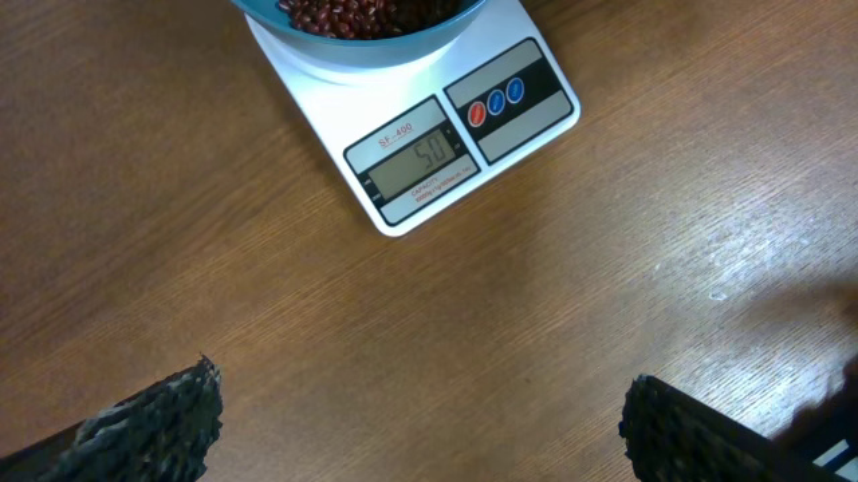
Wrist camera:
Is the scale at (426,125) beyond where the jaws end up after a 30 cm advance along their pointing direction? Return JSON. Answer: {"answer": false}
